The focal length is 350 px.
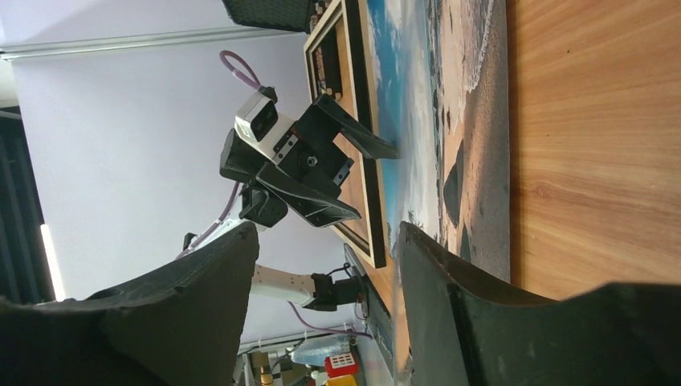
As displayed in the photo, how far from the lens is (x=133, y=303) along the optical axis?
0.215 ft

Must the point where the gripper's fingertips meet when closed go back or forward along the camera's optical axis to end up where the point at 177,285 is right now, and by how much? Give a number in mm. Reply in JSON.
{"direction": "back", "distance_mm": 67}

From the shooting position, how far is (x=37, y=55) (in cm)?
102.4

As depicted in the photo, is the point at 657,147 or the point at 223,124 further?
the point at 223,124

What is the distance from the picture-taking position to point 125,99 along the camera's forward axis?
106.8cm

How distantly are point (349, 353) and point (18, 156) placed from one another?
2139 mm

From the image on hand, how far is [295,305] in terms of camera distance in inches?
45.46

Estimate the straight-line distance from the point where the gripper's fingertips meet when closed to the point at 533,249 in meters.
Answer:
0.119

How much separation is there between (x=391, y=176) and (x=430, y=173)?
139mm

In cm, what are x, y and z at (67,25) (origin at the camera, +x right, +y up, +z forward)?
(-80.3, 49.2, 101.4)

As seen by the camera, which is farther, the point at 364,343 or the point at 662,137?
the point at 364,343

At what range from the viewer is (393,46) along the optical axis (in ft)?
1.206

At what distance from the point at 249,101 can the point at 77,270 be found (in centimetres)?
108.1

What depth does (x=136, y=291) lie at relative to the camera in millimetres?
77

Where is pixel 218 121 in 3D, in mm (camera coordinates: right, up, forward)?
(-381, 226, 1110)

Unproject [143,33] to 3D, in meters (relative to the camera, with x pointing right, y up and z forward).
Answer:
(-0.592, 0.482, 1.044)

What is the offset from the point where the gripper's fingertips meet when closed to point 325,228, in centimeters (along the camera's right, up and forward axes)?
(-3.3, -11.1, 103.6)

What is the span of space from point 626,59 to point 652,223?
2.32 inches

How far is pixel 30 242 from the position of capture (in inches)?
78.92

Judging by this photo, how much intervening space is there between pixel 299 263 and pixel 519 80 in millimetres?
1076

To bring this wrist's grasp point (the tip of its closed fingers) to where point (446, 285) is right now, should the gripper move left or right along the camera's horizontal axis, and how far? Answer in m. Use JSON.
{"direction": "right", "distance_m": 0.032}

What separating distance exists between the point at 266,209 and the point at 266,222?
0.106ft

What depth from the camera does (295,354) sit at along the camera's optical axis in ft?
3.945

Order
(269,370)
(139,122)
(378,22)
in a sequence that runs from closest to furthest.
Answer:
(378,22)
(139,122)
(269,370)

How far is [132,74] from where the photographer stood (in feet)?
3.496

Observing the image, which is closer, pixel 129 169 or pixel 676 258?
pixel 676 258

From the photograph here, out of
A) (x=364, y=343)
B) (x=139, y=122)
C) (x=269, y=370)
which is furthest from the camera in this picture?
(x=269, y=370)
